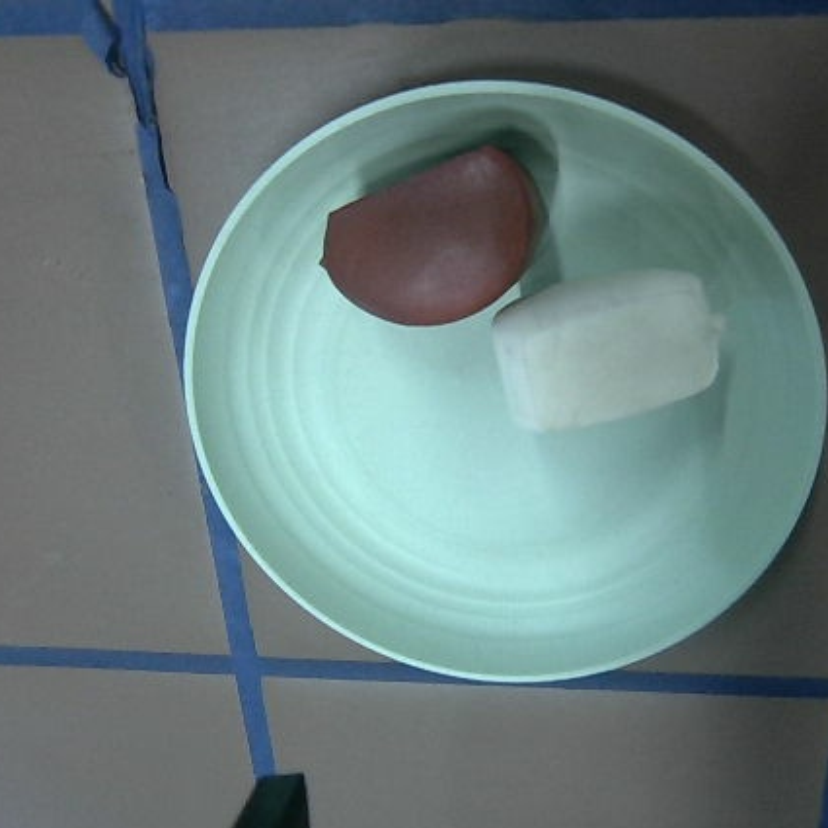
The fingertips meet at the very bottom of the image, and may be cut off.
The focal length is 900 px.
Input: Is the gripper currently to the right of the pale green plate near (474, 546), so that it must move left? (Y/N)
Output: Y
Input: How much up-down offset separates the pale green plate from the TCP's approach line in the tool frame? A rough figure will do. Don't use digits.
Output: one centimetre up
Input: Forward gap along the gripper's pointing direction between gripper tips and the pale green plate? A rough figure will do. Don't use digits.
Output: seventeen centimetres
